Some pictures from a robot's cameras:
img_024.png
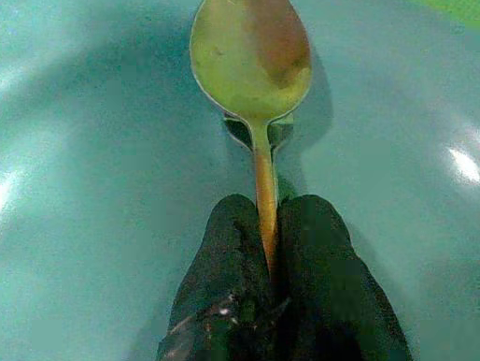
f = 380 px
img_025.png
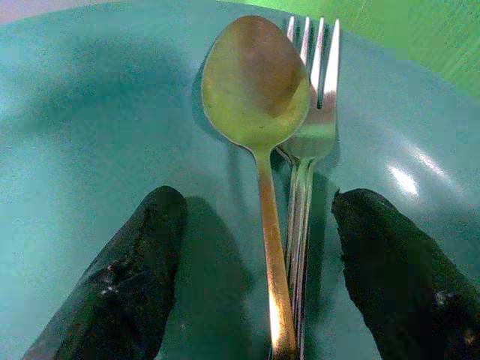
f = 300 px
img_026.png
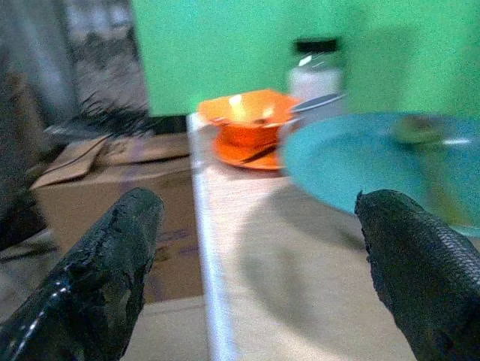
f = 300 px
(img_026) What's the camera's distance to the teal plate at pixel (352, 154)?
approx. 30.7 centimetres
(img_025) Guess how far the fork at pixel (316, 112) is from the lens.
approx. 11.6 centimetres
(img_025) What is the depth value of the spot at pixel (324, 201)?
approx. 10.9 centimetres
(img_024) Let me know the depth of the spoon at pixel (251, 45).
approx. 11.2 centimetres
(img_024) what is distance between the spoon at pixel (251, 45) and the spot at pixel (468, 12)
approx. 7.6 centimetres
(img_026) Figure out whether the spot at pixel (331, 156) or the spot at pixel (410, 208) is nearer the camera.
the spot at pixel (410, 208)
